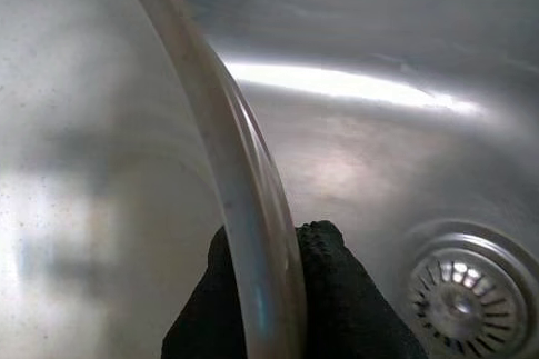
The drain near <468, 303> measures 7 cm across.
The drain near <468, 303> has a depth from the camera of 29 cm.
